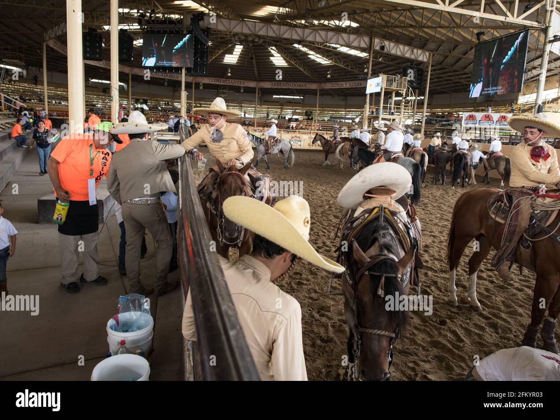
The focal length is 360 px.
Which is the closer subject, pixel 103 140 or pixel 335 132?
pixel 103 140

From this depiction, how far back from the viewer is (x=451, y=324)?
13.7 feet

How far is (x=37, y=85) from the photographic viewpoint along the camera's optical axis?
121ft

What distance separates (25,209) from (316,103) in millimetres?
43038

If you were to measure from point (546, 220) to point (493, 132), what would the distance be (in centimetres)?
2126

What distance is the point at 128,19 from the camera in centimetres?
2322

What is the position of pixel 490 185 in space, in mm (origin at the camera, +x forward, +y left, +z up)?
(15509, -8938, 1054)

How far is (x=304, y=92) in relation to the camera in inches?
1755

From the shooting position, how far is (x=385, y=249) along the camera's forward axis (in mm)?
2812

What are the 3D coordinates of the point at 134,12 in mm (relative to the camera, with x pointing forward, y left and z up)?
(23499, 9405, 12732)

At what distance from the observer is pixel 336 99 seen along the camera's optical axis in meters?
45.9

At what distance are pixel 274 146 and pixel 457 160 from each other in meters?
7.87

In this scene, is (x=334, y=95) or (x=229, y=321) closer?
(x=229, y=321)

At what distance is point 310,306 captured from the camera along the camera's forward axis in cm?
439

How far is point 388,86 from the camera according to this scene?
24607mm

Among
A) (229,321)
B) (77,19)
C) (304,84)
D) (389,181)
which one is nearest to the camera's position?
(229,321)

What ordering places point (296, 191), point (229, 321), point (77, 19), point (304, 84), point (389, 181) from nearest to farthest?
point (229, 321) < point (389, 181) < point (77, 19) < point (296, 191) < point (304, 84)

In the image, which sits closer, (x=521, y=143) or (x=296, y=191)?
(x=521, y=143)

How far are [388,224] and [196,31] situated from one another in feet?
64.8

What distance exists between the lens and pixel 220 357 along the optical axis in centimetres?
90

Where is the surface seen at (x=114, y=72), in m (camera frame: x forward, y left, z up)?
(8.99, 4.08, 3.40)

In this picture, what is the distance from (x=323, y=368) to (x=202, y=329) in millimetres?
2591

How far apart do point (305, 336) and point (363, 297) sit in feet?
4.99
